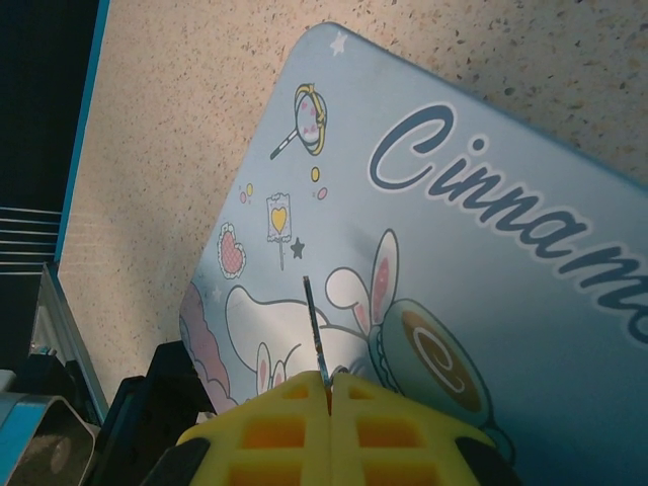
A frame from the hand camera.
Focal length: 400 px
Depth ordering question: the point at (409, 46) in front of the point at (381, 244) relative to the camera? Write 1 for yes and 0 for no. 0
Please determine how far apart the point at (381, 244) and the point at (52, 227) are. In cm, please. 68.7
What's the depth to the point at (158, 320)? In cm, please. 34.4
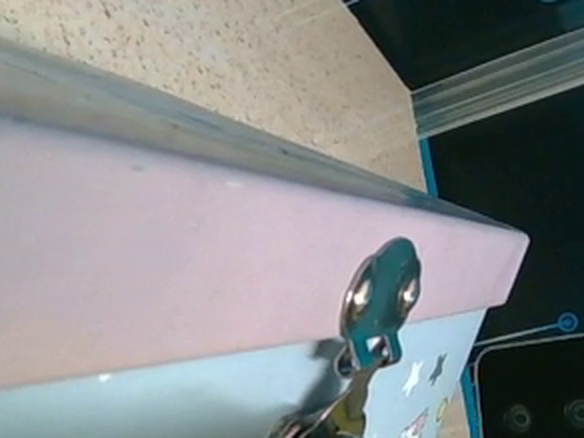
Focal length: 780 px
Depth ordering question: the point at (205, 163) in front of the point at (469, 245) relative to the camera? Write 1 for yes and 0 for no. 1
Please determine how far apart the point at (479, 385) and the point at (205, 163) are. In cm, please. 17.5
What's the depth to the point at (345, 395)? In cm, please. 9.4
